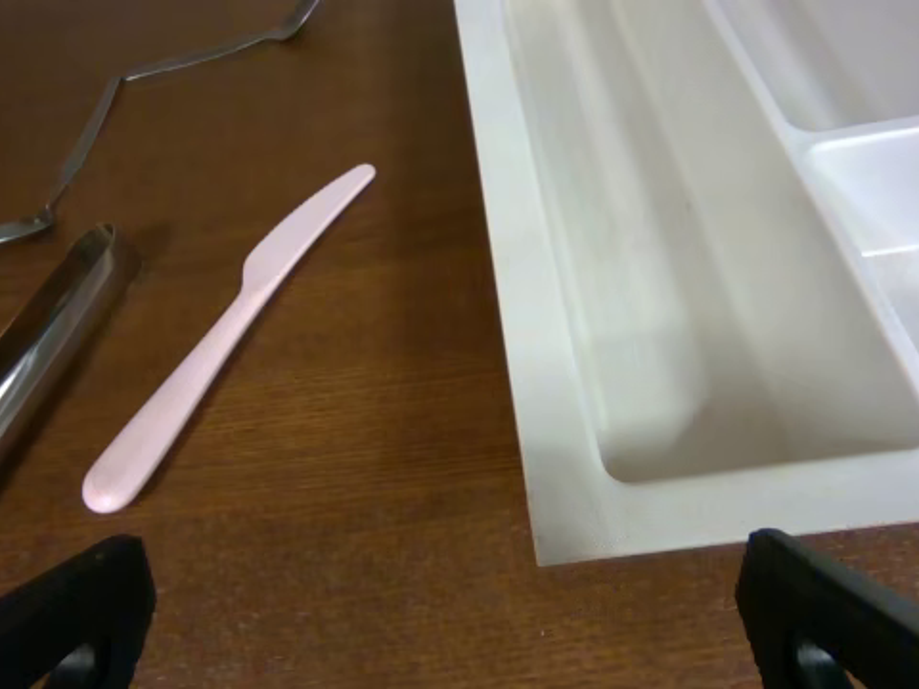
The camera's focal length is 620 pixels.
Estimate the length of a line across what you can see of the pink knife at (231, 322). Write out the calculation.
Physical size ~ 16.4 cm
Endpoints: (92, 509), (339, 178)
Apparent size = sqrt((339 - 92)**2 + (509 - 178)**2) = 413 px
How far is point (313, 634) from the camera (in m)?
0.18
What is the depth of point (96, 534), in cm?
21.0
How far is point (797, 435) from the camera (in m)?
0.18
